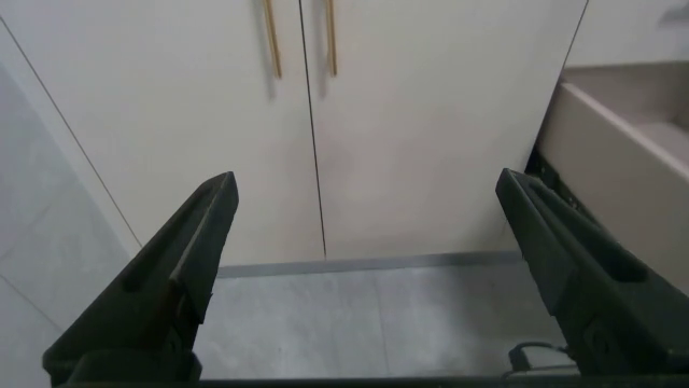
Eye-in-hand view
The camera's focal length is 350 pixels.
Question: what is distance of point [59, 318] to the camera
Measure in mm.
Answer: 577 mm or so.

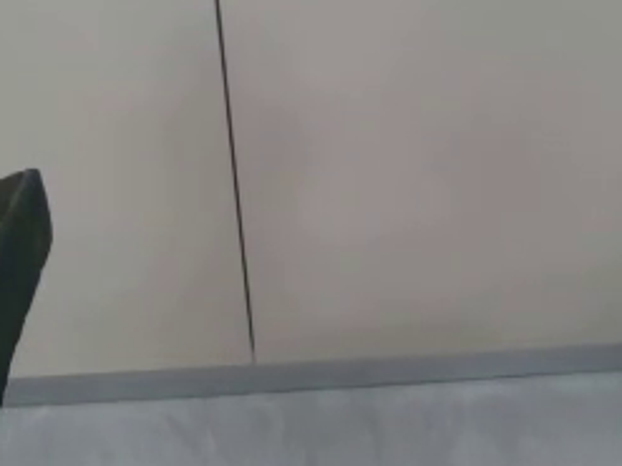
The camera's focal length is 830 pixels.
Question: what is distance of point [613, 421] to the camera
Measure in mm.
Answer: 882 mm or so.

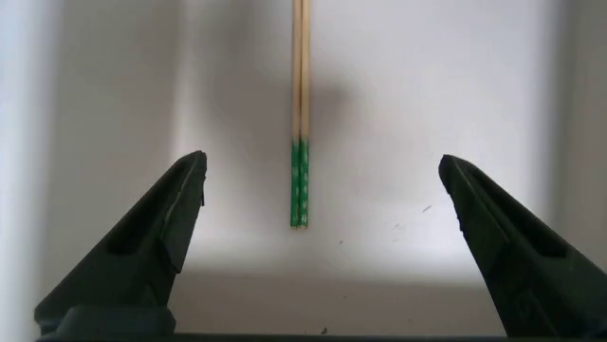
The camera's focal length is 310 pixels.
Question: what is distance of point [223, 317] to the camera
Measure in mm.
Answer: 261 mm or so.

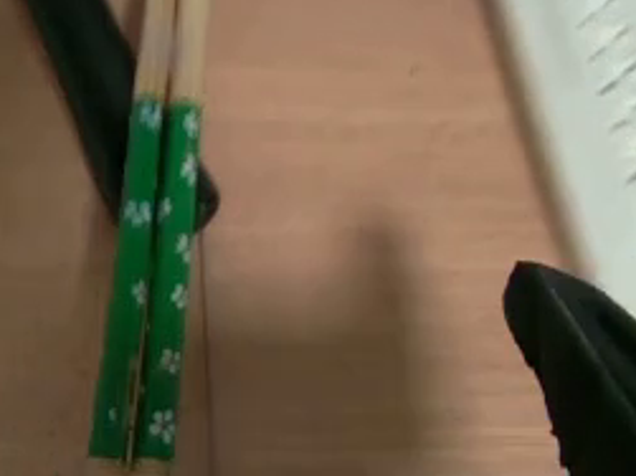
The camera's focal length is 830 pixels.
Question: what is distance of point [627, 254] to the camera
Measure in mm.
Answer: 204 mm or so.

